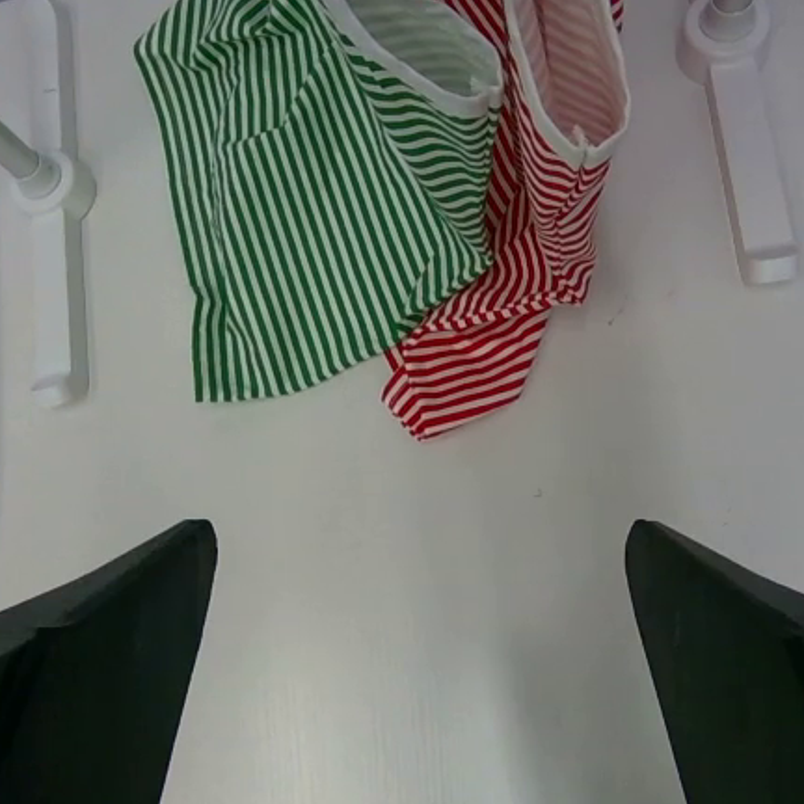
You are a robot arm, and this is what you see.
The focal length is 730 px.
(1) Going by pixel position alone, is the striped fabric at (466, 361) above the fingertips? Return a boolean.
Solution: true
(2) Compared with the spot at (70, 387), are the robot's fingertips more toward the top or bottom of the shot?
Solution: bottom
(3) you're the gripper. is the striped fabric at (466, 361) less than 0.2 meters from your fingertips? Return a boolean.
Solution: false
